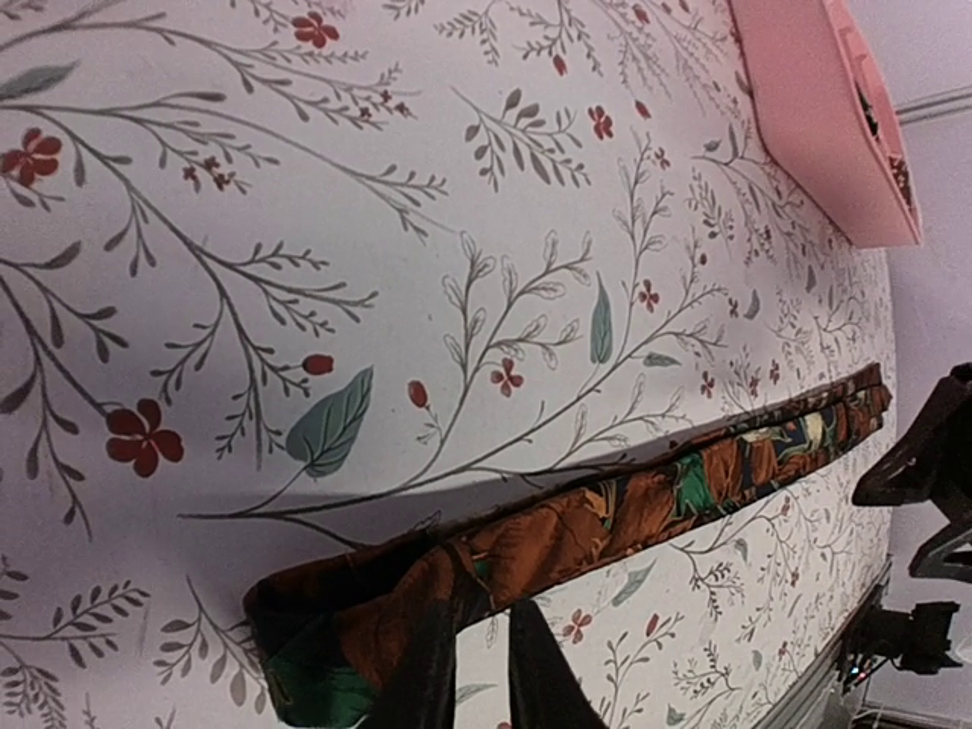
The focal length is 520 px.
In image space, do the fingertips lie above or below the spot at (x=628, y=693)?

Above

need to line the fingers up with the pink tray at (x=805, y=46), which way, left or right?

Right

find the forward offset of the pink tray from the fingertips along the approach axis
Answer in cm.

28.3cm

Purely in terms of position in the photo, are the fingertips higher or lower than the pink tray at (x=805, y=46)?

Lower

